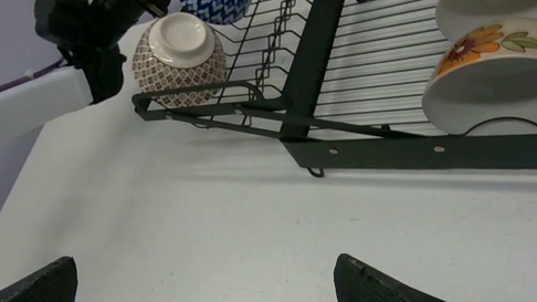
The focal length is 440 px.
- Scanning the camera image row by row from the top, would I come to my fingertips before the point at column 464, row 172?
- No.
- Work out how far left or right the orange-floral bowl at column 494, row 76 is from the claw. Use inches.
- Taken left-right from the claw, the orange-floral bowl at column 494, row 76 is located 8.6 in to the right.
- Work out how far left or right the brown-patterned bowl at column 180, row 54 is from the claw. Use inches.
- Taken left-right from the claw, the brown-patterned bowl at column 180, row 54 is located 1.2 in to the left.
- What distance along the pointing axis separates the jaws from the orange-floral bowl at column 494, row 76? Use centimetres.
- Looking down the gripper's axis, the fingertips are behind the orange-floral bowl at column 494, row 76 by 20.3 cm.
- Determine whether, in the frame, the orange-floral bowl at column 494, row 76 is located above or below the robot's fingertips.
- The orange-floral bowl at column 494, row 76 appears above the robot's fingertips in the frame.
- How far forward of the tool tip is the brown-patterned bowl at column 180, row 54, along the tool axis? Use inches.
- Moving straight along its axis, the tool tip reaches the level of the brown-patterned bowl at column 180, row 54 after 13.6 in.
